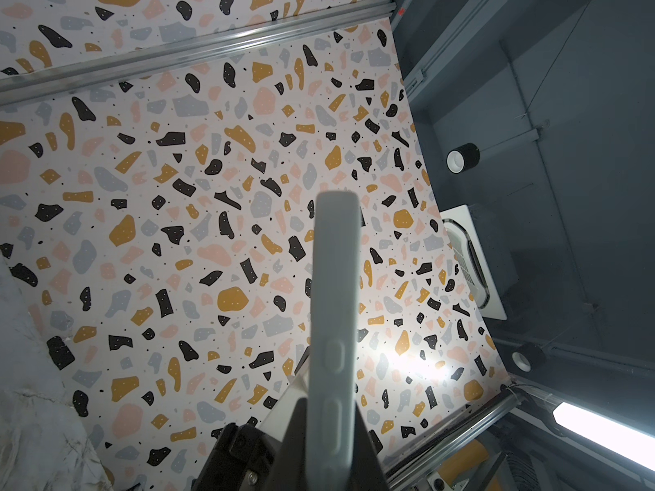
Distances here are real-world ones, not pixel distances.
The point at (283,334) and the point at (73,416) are 39cm apart.
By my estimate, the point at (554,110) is 218cm from the camera.
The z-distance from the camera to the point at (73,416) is 44cm.
